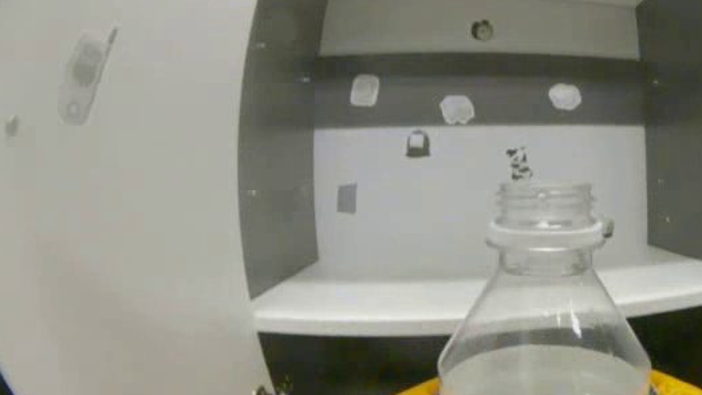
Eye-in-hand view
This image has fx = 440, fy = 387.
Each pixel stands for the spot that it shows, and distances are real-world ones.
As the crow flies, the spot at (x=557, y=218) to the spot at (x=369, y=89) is 0.53 m.
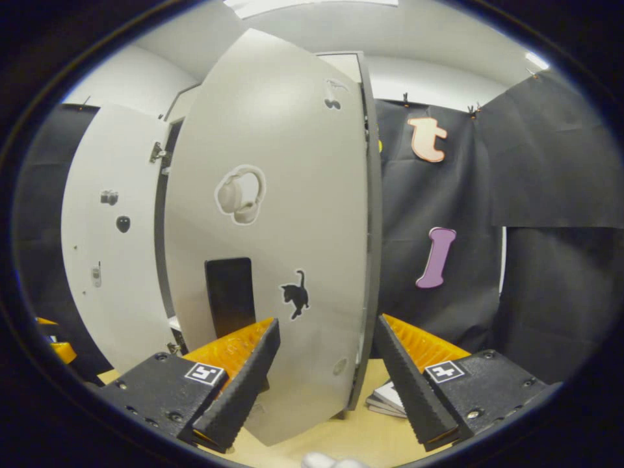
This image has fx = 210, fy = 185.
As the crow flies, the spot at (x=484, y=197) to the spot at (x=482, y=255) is 0.29 m.
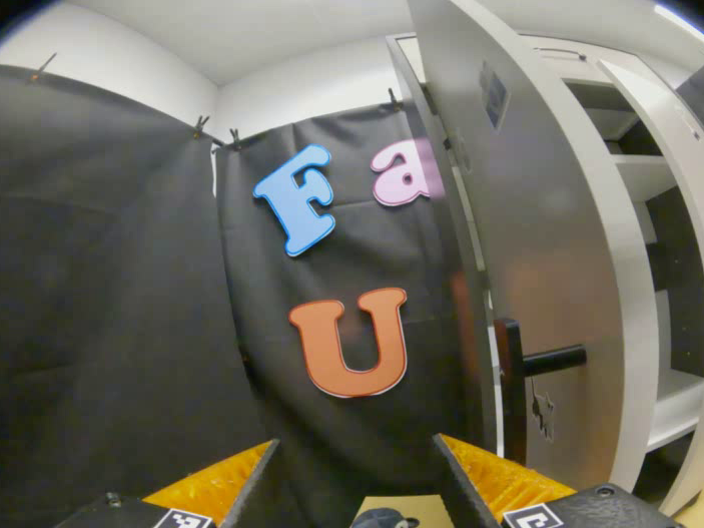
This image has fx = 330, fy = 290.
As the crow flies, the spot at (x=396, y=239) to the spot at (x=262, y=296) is 0.42 m.
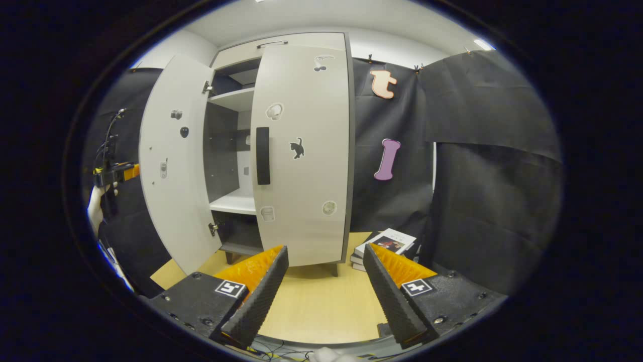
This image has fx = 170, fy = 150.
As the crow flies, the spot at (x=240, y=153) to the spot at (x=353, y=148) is 0.54 m.
